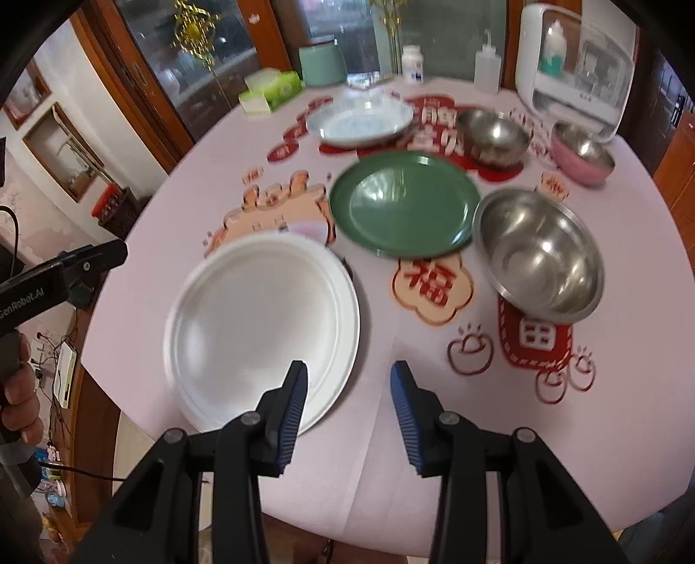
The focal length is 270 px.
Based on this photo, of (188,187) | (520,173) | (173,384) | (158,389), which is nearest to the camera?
(173,384)

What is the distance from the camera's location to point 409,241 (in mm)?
270

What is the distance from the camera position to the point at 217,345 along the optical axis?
0.260m

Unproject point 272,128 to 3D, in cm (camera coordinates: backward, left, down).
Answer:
(-44.6, 15.6, -34.8)

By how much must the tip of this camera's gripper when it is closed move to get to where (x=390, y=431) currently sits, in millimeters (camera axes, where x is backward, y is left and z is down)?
(-73, -34, 75)

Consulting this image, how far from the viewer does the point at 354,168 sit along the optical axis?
0.314 m

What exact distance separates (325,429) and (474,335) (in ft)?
0.521

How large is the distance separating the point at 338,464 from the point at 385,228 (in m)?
0.241

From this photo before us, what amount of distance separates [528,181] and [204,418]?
0.496 metres

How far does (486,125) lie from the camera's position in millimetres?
291

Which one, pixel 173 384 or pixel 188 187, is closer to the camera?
pixel 173 384

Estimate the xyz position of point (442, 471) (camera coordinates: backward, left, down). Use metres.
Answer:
(-0.065, -0.028, 0.052)

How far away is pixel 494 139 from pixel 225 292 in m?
0.420

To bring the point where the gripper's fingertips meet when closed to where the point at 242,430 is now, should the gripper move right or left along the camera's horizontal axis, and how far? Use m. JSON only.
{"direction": "left", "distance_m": 0.033}

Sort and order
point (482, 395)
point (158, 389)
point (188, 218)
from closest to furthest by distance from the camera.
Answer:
point (482, 395)
point (158, 389)
point (188, 218)

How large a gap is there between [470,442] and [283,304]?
22.9 centimetres

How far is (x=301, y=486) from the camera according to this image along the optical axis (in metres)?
0.191

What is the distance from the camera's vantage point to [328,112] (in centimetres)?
40.0

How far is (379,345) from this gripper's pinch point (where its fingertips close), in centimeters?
11.0

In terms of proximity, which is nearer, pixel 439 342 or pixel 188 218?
pixel 439 342

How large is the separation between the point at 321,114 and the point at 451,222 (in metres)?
0.323

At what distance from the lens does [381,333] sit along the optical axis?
24.0 cm

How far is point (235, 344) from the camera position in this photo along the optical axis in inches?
10.09

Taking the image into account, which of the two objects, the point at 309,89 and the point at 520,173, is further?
the point at 309,89

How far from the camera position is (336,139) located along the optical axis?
0.336 m

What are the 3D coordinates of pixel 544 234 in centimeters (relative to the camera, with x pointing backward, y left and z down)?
(-22.8, -21.7, -7.2)

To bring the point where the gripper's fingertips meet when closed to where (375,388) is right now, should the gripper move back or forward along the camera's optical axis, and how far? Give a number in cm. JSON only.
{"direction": "forward", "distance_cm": 9.1}
